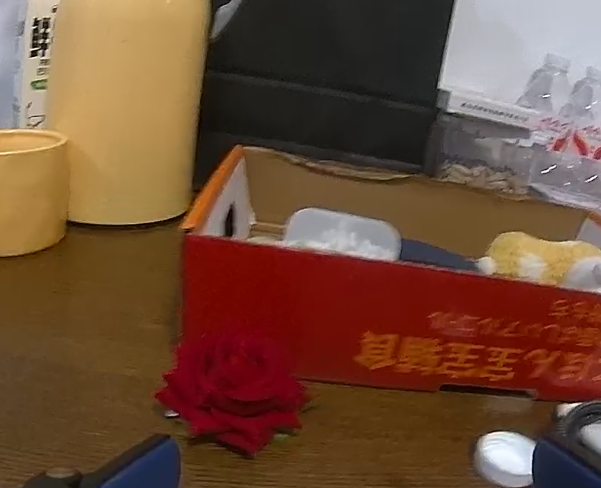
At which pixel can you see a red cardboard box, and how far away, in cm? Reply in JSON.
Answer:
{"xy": [436, 326], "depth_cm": 25.6}

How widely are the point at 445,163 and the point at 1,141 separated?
430 millimetres

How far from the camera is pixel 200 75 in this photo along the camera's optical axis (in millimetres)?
463

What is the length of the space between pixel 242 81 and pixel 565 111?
401 millimetres

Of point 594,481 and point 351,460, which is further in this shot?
point 351,460

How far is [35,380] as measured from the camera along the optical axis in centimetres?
23.8

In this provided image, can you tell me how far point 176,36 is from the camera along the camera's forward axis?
418 millimetres

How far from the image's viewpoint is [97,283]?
342mm

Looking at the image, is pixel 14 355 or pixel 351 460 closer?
pixel 351 460

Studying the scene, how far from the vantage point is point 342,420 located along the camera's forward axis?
243mm

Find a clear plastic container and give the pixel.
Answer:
(343,232)

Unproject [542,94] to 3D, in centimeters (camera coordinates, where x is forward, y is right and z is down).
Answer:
(63.2, 29.7, -19.5)

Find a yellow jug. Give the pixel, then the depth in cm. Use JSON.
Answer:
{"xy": [135, 59], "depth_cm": 40.4}

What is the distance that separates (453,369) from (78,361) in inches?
7.49

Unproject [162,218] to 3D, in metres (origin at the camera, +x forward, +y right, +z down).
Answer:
(0.462, -0.117, -0.023)

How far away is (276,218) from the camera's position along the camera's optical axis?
0.473m

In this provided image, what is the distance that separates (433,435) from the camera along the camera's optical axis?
0.239 metres

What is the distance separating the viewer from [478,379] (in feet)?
0.883

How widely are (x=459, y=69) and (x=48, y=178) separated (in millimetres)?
500

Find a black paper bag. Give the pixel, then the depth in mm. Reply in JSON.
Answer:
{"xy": [339, 22], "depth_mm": 535}

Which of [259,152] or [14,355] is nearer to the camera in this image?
[14,355]

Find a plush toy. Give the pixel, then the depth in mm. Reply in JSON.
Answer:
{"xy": [553, 260], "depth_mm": 369}
